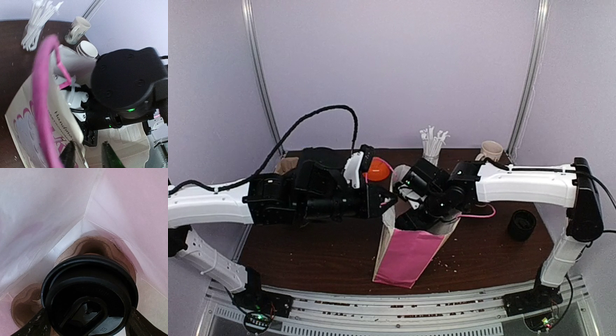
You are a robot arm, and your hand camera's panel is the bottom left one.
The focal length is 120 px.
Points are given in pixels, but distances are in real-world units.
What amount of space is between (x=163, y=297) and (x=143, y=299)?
0.146 feet

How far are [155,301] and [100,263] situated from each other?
180 mm

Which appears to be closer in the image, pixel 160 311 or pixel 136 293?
pixel 136 293

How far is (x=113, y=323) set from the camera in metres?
0.084

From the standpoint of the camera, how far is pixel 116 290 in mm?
80

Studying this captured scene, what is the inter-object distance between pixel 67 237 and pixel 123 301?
0.508ft

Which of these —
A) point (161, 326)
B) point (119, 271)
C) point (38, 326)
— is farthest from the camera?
point (161, 326)

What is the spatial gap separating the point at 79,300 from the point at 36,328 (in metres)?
0.038

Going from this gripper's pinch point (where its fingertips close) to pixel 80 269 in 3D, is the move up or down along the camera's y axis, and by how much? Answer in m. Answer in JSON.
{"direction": "up", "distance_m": 0.040}

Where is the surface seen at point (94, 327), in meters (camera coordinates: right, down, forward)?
(0.008, 0.062, 0.084)

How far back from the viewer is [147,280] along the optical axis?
19.1 cm

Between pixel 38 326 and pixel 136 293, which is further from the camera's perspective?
pixel 136 293

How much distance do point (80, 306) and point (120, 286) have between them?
1.32 inches

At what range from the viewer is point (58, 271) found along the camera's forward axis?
9.4 centimetres

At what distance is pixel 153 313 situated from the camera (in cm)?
18.6

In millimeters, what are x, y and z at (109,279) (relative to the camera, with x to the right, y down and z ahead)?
(18, 20, 83)

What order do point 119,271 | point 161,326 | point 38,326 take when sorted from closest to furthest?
1. point 38,326
2. point 119,271
3. point 161,326

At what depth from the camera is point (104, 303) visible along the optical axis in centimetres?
8.2

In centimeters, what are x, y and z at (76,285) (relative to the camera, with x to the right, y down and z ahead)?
(-0.5, 2.4, 8.3)

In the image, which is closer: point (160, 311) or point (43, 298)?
point (43, 298)

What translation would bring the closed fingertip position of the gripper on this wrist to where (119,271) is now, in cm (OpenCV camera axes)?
(2.5, -3.8, -0.1)

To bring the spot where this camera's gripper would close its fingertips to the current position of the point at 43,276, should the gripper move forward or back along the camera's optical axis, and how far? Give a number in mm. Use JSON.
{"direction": "forward", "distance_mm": 113}

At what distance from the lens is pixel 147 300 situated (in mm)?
190

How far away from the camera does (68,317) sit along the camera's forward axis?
84 millimetres

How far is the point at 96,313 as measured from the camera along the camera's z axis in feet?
0.281

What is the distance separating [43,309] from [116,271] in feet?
0.225

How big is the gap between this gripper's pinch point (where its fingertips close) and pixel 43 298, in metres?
0.042
